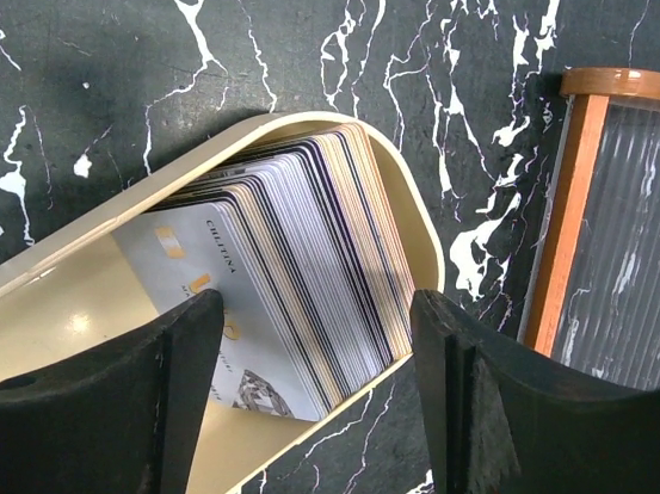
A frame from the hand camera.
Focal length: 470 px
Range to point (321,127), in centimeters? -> 14.0 centimeters, roughly.
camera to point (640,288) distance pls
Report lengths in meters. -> It's roughly 0.292 meters from the lens.
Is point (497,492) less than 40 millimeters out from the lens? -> No
